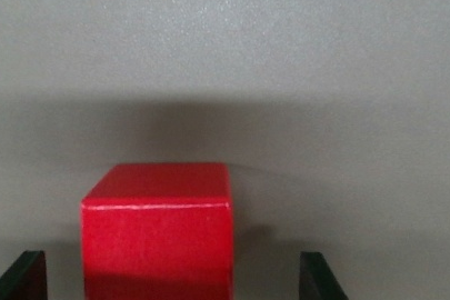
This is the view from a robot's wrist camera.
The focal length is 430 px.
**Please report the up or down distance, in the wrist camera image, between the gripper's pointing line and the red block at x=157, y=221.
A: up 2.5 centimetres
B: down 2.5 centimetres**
A

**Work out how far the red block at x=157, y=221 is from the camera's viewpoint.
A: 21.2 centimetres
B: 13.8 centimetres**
B

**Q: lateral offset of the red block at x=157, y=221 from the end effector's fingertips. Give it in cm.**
left 0.4 centimetres

